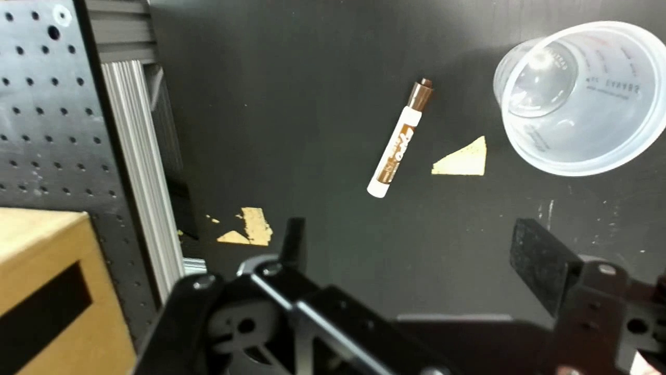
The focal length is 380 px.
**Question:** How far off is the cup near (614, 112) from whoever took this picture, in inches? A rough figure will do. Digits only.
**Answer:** 11

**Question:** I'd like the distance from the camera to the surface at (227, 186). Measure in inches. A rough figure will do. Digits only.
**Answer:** 17

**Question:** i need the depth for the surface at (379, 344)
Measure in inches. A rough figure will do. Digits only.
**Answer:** 3

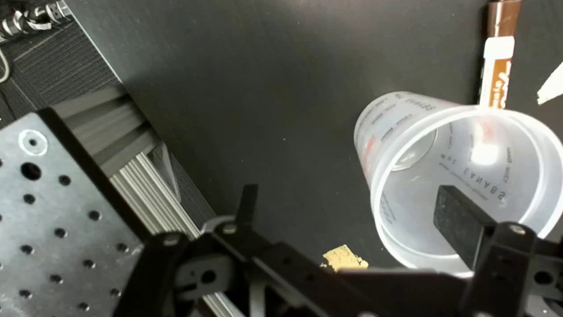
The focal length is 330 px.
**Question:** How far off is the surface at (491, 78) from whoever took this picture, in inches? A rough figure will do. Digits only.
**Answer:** 9

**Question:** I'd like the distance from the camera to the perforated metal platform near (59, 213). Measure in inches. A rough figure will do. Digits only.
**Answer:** 7

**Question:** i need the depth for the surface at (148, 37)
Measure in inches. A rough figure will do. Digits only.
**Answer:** 9

